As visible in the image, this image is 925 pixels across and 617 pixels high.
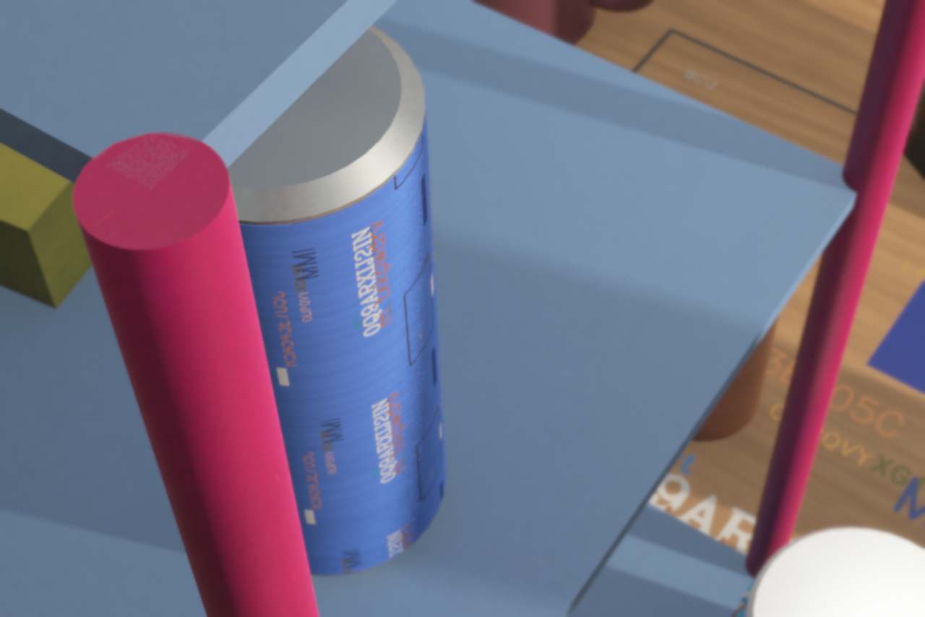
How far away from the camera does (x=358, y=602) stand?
370 millimetres

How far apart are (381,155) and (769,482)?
1.090 ft

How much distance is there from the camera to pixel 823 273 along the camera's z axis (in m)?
0.475

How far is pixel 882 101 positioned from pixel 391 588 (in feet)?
0.579

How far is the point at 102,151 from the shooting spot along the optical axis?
0.490 feet

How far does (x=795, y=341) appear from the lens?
0.697 metres

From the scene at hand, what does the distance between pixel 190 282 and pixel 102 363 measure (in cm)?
27.4

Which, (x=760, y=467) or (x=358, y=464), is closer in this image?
(x=358, y=464)

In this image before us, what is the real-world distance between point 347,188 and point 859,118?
0.200 metres

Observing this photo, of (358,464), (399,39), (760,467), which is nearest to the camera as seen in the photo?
(358,464)

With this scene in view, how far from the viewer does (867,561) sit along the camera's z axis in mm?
521

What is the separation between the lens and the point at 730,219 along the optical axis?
0.438 meters

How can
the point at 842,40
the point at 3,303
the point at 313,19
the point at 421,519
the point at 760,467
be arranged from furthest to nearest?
the point at 842,40 → the point at 760,467 → the point at 3,303 → the point at 421,519 → the point at 313,19

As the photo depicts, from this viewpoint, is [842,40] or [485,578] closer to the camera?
[485,578]

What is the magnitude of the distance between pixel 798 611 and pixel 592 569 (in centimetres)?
16.0

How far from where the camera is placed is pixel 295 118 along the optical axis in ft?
0.913

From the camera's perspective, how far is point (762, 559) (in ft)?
1.996

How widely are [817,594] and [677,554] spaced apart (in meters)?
0.119

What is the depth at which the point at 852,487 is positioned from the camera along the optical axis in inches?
25.70

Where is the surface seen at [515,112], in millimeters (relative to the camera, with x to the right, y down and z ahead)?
(15, -57, 464)

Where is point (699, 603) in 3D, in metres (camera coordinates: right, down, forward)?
(0.091, 0.113, 0.616)

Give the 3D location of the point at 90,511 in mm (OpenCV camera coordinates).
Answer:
(-89, 49, 386)
